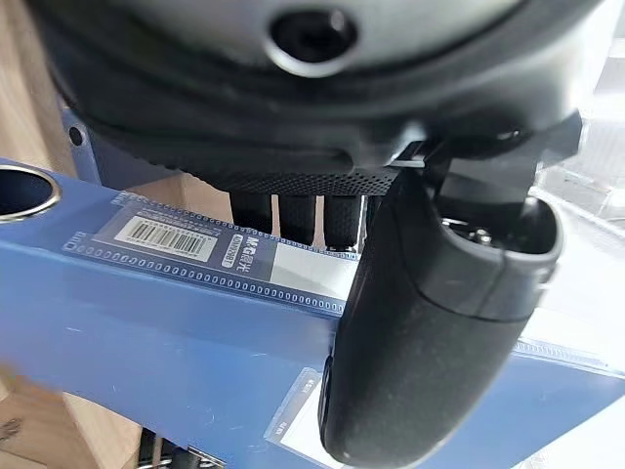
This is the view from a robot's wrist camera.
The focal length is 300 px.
How far away from the viewer does pixel (374, 172) sit?

roughly 88mm

How far into the scene is pixel (343, 450), counting from the camera?

roughly 83mm

In this picture, how far from the camera is pixel (341, 335)?

roughly 82mm

Depth estimate for pixel (39, 121), please.

roughly 354mm

